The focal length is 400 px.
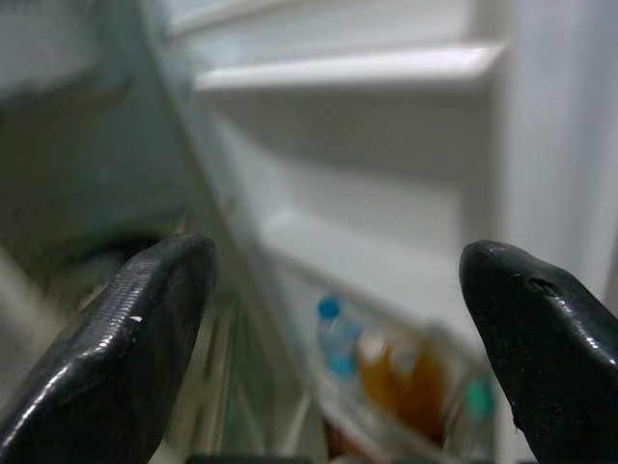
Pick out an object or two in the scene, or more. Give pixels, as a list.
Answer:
- empty door shelf [366, 67]

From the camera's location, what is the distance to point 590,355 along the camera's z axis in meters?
0.06

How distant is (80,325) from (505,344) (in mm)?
80

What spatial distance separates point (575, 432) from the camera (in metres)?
0.06

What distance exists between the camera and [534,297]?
69mm

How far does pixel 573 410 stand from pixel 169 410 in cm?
7.1

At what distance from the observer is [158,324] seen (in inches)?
2.64

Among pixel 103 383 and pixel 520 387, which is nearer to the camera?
pixel 103 383

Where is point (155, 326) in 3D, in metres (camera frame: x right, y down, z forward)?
(-0.026, 0.016, 0.066)

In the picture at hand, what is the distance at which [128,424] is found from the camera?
6.1 cm

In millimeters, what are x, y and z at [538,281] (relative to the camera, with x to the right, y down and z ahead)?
(40, 9, 69)

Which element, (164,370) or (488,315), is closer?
(164,370)

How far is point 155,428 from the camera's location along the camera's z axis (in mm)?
69

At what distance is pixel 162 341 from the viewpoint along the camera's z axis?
0.223ft

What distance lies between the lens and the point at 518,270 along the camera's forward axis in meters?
0.07
